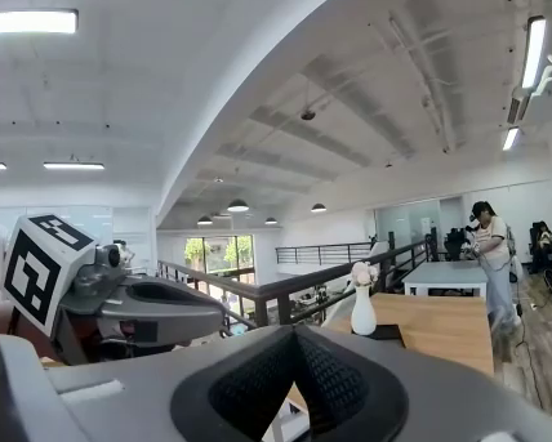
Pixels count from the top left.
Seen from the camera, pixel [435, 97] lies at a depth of 236 centimetres.
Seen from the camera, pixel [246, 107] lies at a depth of 124 centimetres.
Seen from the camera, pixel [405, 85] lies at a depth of 251 centimetres.
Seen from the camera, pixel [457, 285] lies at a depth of 126 centimetres.
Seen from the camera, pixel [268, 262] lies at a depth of 684 centimetres.
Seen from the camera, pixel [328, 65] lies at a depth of 238 centimetres.
